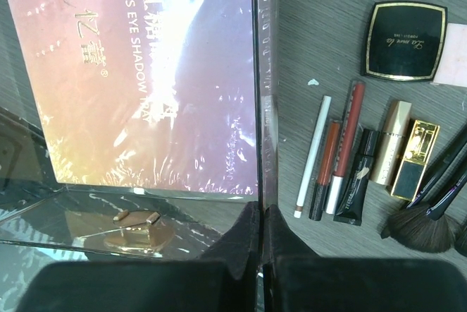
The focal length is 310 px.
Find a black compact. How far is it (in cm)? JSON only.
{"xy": [408, 22], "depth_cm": 26.2}
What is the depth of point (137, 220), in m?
0.19
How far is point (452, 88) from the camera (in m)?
0.28
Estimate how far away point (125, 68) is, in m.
0.17
